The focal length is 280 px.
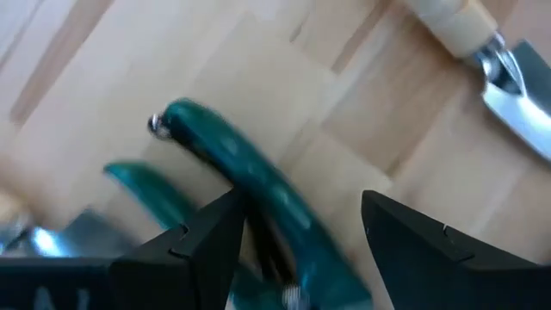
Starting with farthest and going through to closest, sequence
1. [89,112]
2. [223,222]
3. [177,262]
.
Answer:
[89,112] → [223,222] → [177,262]

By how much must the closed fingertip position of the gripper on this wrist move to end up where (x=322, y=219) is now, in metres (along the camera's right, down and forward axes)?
(0.007, 0.004, -0.005)

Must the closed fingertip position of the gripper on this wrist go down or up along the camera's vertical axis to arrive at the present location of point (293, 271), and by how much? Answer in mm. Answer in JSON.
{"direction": "down", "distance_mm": 22}

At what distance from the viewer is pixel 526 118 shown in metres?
0.10

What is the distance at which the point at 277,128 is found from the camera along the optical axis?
0.10m

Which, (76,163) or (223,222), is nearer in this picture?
(223,222)

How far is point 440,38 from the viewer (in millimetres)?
101

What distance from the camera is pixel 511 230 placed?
0.357 feet

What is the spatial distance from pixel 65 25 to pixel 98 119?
0.03m

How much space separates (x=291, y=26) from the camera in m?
0.10

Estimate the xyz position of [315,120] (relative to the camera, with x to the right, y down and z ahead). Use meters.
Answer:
(0.014, -0.013, 0.103)

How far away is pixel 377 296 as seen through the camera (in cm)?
10.6

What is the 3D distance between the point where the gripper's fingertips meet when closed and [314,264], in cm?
2.5

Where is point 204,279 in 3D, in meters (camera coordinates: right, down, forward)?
(-0.017, 0.029, 0.065)

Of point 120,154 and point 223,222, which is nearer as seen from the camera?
point 223,222

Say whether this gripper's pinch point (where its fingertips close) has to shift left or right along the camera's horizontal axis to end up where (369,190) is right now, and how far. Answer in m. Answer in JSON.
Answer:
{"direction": "right", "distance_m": 0.024}

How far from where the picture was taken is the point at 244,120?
0.333 feet

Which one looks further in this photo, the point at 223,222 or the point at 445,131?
the point at 445,131

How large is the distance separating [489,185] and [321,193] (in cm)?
6.6

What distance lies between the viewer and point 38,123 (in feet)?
0.32

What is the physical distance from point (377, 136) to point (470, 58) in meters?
0.04

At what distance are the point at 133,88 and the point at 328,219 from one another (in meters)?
0.09

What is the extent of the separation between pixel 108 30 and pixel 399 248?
0.12 m

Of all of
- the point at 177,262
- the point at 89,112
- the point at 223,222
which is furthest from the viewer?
the point at 89,112

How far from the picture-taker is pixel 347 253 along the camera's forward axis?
10.6 centimetres

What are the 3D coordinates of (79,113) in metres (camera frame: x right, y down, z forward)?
(-0.070, -0.016, 0.098)

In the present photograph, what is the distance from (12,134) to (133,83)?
0.05 m
